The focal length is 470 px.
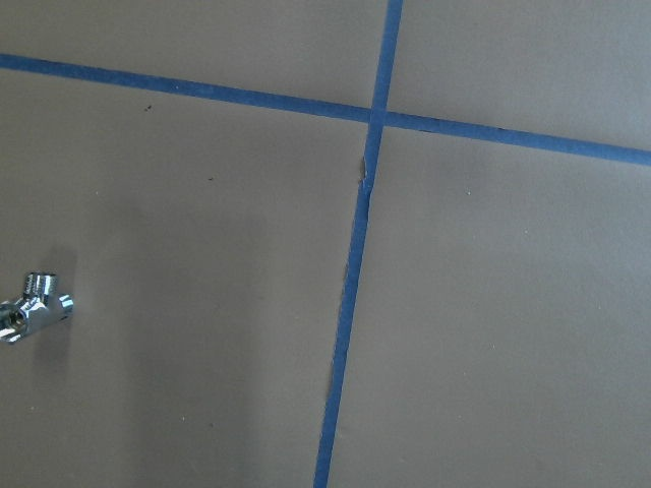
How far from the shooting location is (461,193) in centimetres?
33.5

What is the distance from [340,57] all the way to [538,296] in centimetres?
22.2

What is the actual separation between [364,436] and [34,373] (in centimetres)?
24.5

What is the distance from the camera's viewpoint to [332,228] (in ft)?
1.101

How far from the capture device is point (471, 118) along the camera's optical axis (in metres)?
0.331

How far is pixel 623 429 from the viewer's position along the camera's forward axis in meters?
0.348

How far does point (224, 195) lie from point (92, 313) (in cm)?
12.8

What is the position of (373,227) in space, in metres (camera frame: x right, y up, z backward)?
(0.034, 0.011, -0.336)

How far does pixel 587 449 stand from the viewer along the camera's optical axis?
1.144 feet

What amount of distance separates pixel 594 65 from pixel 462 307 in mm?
194

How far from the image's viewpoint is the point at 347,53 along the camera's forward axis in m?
0.328

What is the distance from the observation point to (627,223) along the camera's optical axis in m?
0.338

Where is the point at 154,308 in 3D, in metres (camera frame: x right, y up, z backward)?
(-0.124, -0.048, -0.338)

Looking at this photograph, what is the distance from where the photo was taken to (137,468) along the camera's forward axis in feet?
1.133

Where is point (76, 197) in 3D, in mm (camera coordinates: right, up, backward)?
(-176, 32, -332)

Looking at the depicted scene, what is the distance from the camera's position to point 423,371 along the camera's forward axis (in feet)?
1.126

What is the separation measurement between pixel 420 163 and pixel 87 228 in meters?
0.240

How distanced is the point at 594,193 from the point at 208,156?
276 millimetres
